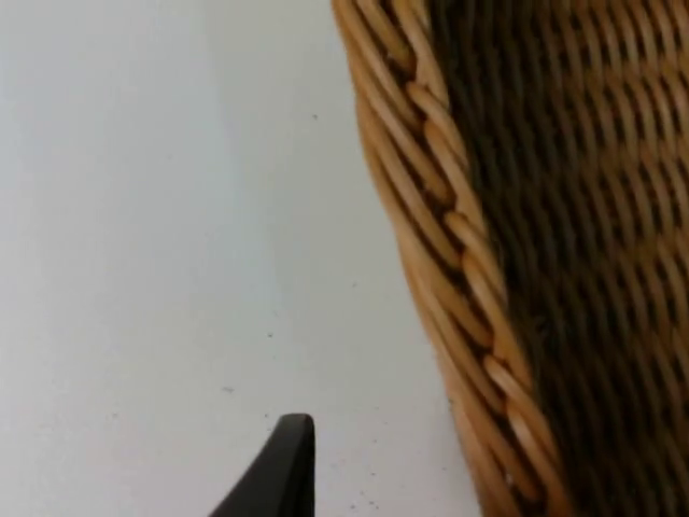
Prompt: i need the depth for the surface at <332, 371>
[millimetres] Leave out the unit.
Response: 189

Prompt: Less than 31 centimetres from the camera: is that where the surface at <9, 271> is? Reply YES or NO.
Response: YES.

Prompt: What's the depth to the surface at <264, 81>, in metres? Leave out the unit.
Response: 0.202

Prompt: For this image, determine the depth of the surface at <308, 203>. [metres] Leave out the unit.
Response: 0.197

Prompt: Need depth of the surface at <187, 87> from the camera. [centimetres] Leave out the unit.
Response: 20.0

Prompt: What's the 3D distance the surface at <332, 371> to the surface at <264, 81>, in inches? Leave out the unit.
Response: 3.5

